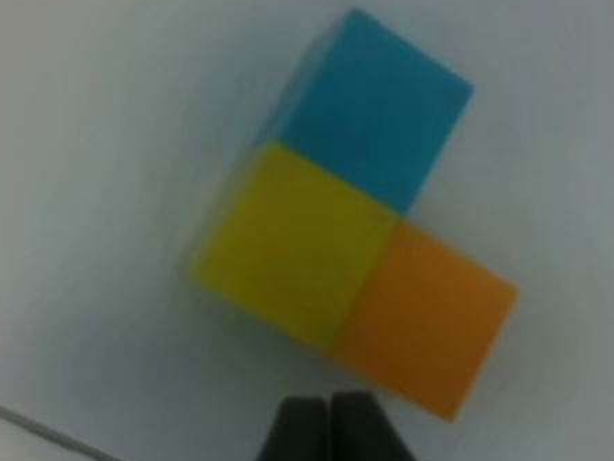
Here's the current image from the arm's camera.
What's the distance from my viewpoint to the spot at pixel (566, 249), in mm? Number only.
273
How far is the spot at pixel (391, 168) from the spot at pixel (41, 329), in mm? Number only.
103
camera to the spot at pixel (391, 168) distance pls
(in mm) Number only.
218
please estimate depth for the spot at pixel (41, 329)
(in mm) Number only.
226
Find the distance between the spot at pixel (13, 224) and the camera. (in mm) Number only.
224
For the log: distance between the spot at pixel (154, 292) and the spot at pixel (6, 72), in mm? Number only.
71
